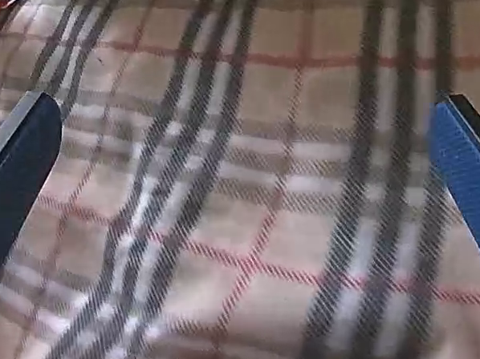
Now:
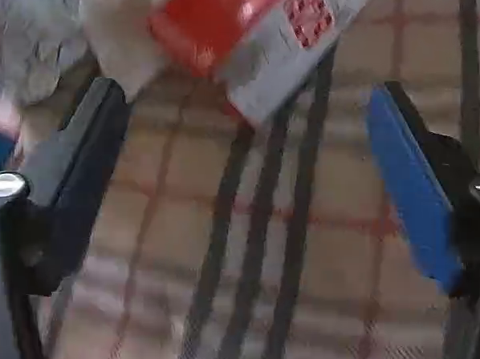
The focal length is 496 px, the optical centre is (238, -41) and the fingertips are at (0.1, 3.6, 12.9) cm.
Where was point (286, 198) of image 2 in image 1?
[231, 46]
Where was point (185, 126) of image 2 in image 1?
out of view
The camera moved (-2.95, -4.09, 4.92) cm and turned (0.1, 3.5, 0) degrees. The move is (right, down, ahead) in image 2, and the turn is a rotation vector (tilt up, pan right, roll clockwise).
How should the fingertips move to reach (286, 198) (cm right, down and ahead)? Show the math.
Match in image 1: (231, 46)
Lens distortion: too large to triangulate
Estimated depth ≈ 14.1 cm
Right of the camera ≈ 1.5 cm
Down from the camera ≈ 7.4 cm
Offset = (right, down, depth) − fingertips = (1.5, 7.4, 14.1) − (0.1, 3.6, 12.9) = (1.4, 3.8, 1.2) cm
Between the fingers? no
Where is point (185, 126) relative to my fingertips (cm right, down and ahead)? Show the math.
Match in image 1: out of view, so can't triangulate
Estimated depth ≈ 17.2 cm
Right of the camera ≈ -2.0 cm
Down from the camera ≈ 6.1 cm
Offset = (right, down, depth) − fingertips = (-2.0, 6.1, 17.2) − (0.1, 3.6, 12.9) = (-2.1, 2.5, 4.3) cm
Between the fingers? no
